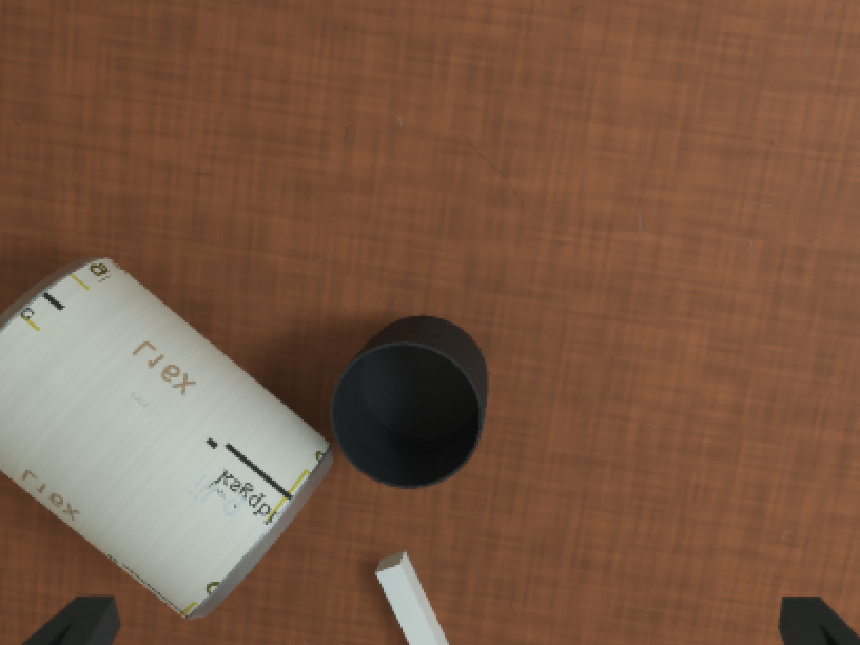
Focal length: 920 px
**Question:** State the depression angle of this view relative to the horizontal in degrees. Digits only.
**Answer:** 74

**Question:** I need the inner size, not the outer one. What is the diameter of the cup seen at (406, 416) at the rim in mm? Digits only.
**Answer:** 49

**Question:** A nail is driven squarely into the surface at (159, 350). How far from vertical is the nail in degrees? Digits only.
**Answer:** 68

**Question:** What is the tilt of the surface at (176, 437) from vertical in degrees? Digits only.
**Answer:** 51

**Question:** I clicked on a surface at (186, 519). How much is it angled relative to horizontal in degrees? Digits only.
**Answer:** 13

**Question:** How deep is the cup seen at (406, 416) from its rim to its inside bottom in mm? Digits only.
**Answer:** 39

